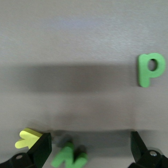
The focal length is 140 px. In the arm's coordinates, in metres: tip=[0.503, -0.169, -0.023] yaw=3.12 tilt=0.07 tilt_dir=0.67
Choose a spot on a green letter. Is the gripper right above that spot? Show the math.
Green letter: pixel (70, 156)
Where the gripper would land: (91, 133)
Error right in the picture ≈ -0.021 m
Error up in the picture ≈ -0.014 m
Picture right, in the arm's axes = (cos(yaw), sin(yaw)) = (cos(3.12), sin(3.12)) = (-1.000, 0.022)
Picture up, in the arm's axes = (-sin(yaw), cos(yaw)) = (-0.022, -1.000)
Move = error right × picture right + error up × picture up = -0.021 × (-1.000, 0.022) + (-0.014) × (-0.022, -1.000) = (0.021, 0.014) m
Target = tip + move = (0.503, -0.169) + (0.021, 0.014) = (0.524, -0.155) m
Distance to move = √(0.021² + 0.014²) = 0.025 m
Lined up (within 0.02 m)? 0.025 ≥ 0.02, so no
